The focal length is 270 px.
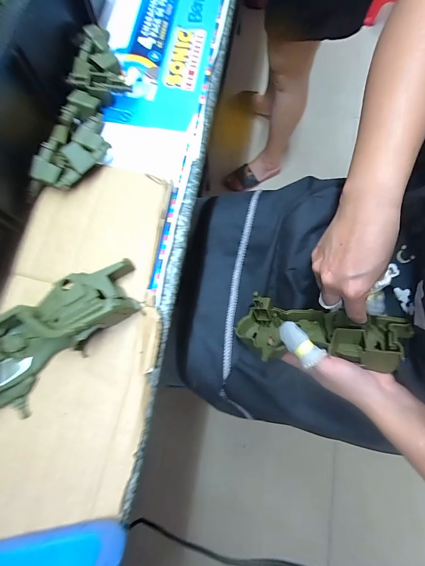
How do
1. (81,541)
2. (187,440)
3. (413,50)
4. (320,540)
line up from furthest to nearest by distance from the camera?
(187,440), (320,540), (413,50), (81,541)

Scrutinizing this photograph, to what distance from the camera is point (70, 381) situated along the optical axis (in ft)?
0.755

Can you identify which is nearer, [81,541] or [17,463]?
[81,541]

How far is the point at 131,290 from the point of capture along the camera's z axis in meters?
0.249

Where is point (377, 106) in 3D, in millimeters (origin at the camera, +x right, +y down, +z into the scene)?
(144, -154, 231)

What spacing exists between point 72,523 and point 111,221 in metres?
0.254

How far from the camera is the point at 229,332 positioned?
1.215ft

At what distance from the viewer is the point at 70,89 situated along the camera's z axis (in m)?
0.278

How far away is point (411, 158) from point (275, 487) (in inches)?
39.56

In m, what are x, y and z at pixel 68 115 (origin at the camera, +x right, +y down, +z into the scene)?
(-0.144, -0.167, 0.266)

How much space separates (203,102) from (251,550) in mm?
1035

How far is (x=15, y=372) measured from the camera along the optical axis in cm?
22.0

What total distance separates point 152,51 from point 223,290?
1.025 ft

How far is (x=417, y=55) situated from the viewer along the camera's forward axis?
21.1cm

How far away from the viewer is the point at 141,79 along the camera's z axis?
30.7 centimetres

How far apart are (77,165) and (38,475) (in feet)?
0.895

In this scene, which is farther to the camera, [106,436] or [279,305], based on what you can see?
[279,305]

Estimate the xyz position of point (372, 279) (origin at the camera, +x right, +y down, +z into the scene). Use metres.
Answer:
(0.139, -0.003, 0.230)

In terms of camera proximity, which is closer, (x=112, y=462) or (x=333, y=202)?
(x=112, y=462)

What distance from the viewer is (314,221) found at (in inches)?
14.38

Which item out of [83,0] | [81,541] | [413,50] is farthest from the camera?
[83,0]

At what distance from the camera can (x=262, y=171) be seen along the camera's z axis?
40.79 inches

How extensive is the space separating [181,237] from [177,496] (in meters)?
0.894
